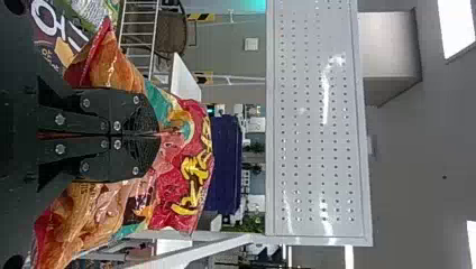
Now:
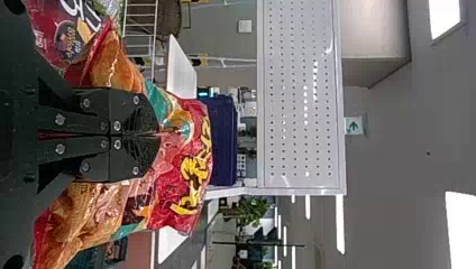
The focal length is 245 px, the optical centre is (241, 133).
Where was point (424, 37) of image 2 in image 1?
[436, 57]
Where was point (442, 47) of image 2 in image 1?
[456, 67]
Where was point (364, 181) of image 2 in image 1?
[374, 203]
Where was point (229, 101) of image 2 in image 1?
[234, 121]
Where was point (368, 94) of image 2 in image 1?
[377, 113]
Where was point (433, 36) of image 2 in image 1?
[446, 56]
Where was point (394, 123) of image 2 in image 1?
[405, 144]
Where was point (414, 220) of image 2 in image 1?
[432, 250]
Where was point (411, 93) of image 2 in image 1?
[423, 114]
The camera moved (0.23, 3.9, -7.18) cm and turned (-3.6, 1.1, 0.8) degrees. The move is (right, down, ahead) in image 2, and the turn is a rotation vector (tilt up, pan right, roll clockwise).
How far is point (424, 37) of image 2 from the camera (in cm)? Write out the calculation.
Match in image 1: (436, 57)
Lens distortion: small
Without the rotation = (436, 57) rotated by (3.6, -1.1, -0.8) degrees = (431, 38)
Parallax in x = 431 − 424 = 7 px, too small to triangulate
Estimated depth ≈ 203.0 cm
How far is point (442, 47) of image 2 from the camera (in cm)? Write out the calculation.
Match in image 1: (456, 67)
Lens distortion: small
Without the rotation = (456, 67) rotated by (3.6, -1.1, -0.8) degrees = (451, 48)
Parallax in x = 451 − 442 = 9 px, too small to triangulate
Estimated depth ≈ 184.0 cm
